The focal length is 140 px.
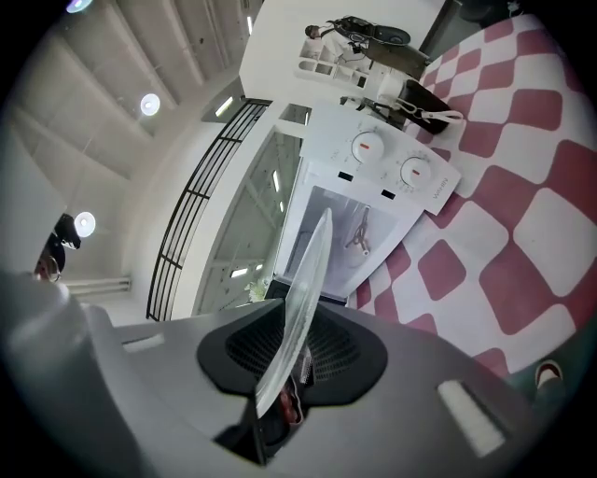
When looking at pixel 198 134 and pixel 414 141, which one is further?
pixel 198 134

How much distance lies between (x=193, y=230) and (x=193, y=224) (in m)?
0.11

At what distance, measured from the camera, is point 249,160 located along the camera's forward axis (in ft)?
8.30

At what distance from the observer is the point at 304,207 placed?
0.811ft

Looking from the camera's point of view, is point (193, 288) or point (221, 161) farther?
point (221, 161)

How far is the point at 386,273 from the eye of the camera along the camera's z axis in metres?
0.27

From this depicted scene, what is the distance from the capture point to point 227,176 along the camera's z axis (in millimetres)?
2466

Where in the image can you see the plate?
(303,300)

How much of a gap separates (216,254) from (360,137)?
3.17 metres

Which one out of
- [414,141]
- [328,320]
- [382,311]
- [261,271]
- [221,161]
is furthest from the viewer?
[261,271]

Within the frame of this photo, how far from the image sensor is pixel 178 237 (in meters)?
2.35

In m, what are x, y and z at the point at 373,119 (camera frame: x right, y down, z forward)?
(0.085, -0.133, 0.125)

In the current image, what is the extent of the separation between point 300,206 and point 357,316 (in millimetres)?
200

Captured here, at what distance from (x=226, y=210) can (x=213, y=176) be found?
36.77 inches

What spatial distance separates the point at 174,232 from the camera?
234.3cm

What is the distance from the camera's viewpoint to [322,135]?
0.488ft

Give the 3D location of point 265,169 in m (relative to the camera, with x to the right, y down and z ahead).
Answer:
(-0.878, -1.676, 3.346)

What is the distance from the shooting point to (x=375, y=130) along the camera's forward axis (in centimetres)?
13.1
